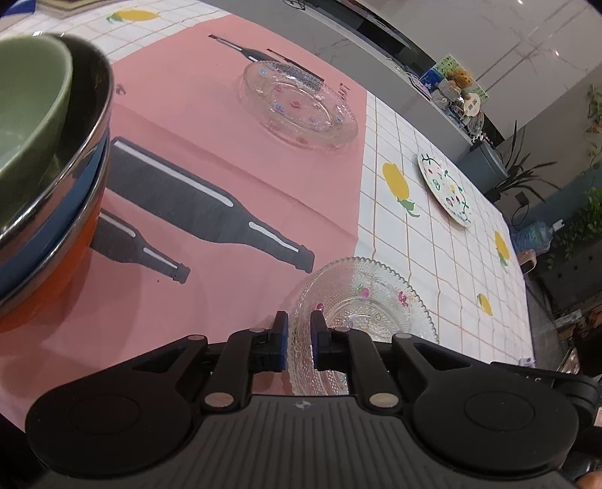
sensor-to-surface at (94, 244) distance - 12.6 cm
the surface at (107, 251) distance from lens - 13.0 cm
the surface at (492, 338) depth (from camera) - 31.0 cm
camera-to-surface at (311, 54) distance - 41.1 cm
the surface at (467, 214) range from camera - 40.4 cm
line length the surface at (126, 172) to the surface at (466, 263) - 40.4 cm
